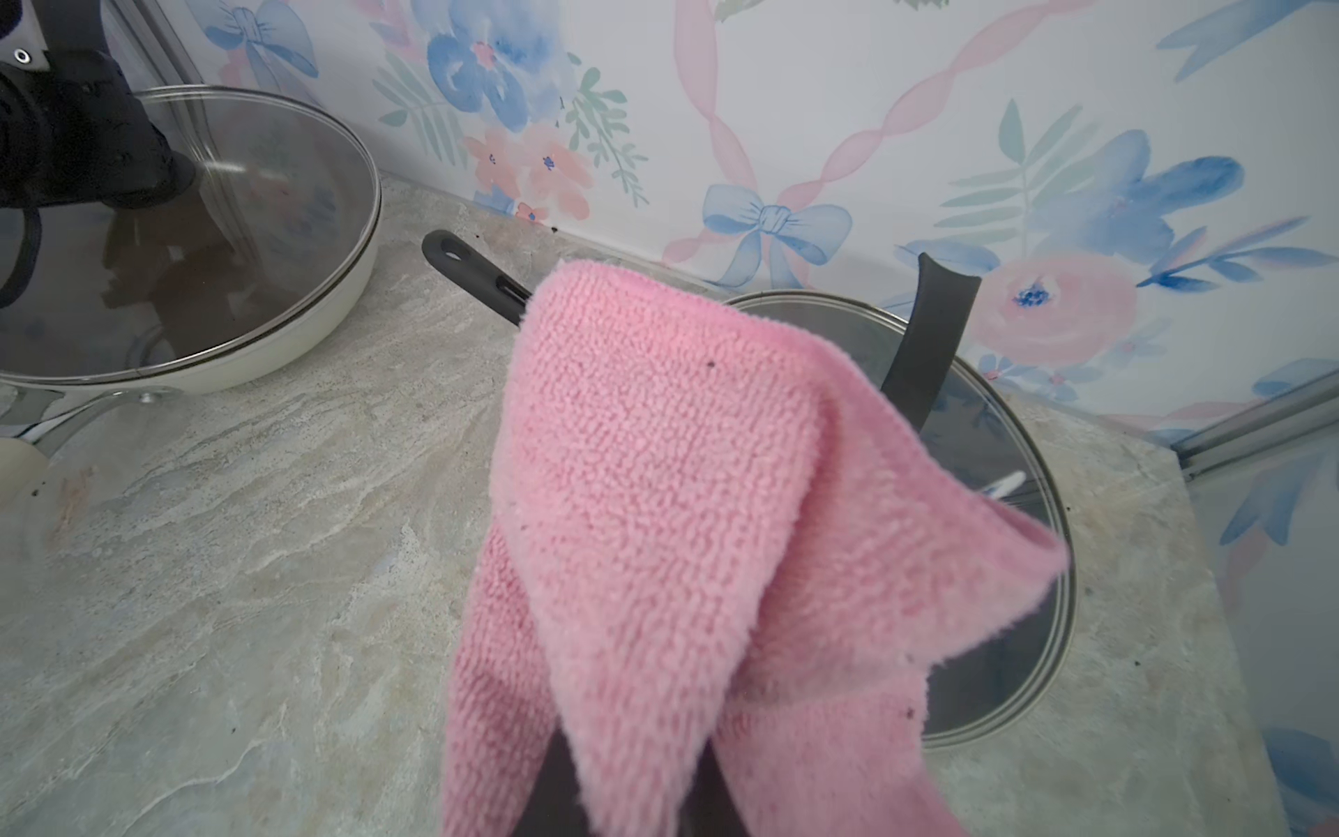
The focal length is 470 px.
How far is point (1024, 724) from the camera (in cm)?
35.5
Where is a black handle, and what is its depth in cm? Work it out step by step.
Location: (946, 291)
Endpoints: (903, 335), (956, 353)
Size in the image = √((956 − 903)² + (353 − 335)²) = 56 px
Actual size ≈ 3.6 cm
Depth = focal length × actual size ÷ size in the image = 470 × 3.6 ÷ 56 = 30.2 cm
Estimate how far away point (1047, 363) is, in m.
0.50
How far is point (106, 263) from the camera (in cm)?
38.8
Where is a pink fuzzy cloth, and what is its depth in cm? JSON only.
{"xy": [741, 562], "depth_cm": 7.2}
